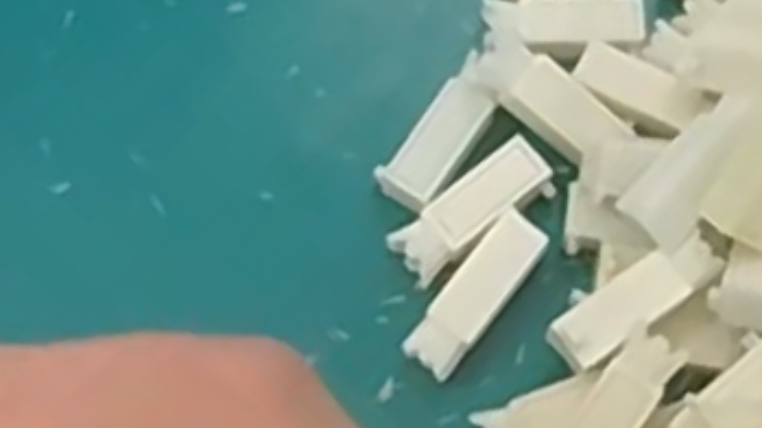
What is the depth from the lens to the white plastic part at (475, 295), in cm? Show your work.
Edges: (532, 223), (421, 365)
True size parallel to the image plane ≈ 6.4 cm
Size in the image = √((532 - 421)² + (365 - 223)²) = 180 px
Focal length ≈ 1400 px
Distance = focal length × true size / size in the image = 1400 × 6.4 / 180 = 49.8 cm
